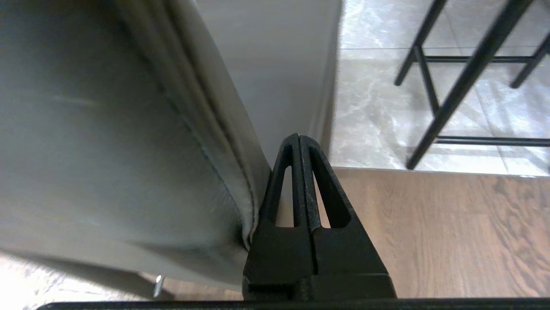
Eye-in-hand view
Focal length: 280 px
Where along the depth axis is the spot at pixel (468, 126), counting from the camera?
922 millimeters from the camera.

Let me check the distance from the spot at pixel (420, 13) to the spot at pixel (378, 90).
They're about 559 millimeters apart.

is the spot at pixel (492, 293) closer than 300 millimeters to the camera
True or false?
False

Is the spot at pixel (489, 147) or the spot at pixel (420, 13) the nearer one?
The nearer one is the spot at pixel (489, 147).

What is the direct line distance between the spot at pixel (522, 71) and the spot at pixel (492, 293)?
Somewhere around 749 millimeters.

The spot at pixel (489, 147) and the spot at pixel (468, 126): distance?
It's about 95 millimeters.

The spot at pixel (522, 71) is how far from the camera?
Maybe 936 millimeters.

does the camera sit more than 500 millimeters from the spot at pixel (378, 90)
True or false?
True

